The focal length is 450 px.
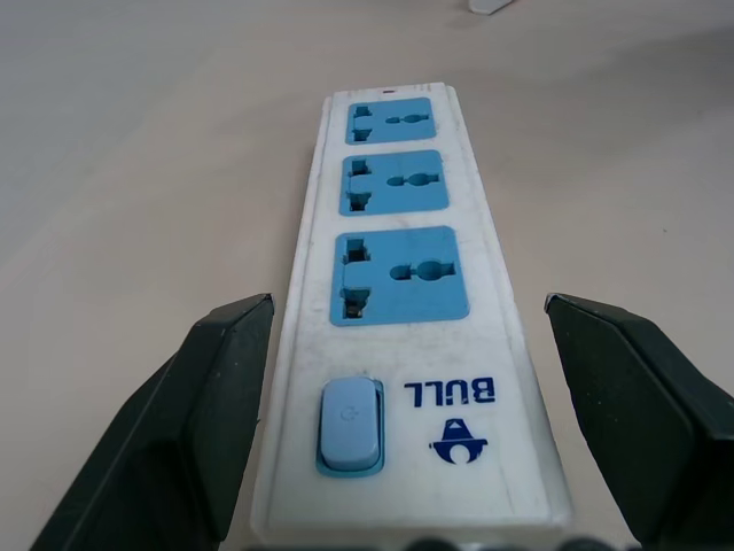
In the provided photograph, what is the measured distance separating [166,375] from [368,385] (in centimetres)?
4.1

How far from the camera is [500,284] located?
10.9cm

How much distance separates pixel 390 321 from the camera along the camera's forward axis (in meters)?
0.106

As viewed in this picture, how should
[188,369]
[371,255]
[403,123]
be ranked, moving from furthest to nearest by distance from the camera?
[403,123] > [371,255] > [188,369]

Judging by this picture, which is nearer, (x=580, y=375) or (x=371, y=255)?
(x=580, y=375)

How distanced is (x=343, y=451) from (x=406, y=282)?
0.046 m

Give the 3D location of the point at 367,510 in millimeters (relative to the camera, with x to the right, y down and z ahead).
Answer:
(0, 40, 77)

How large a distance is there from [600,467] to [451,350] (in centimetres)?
3.5

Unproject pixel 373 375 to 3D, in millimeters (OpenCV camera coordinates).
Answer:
(1, 21, 98)

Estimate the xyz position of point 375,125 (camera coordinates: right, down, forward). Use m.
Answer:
(0.003, -0.058, 0.171)

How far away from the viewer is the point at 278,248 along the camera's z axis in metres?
0.182

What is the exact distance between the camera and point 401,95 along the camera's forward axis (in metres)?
0.188

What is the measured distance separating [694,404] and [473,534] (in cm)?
3.9

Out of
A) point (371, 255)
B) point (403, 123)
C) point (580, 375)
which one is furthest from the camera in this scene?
point (403, 123)

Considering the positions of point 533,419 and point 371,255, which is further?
point 371,255

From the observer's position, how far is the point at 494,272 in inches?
4.47

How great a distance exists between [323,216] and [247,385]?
0.063 meters

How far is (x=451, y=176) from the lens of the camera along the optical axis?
14.5 cm

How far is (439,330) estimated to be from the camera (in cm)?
10.2

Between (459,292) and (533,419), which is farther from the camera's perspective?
(459,292)

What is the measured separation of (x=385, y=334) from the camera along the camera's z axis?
0.341ft

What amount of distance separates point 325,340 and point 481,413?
0.038 meters

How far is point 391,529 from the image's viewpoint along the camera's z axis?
0.074 m
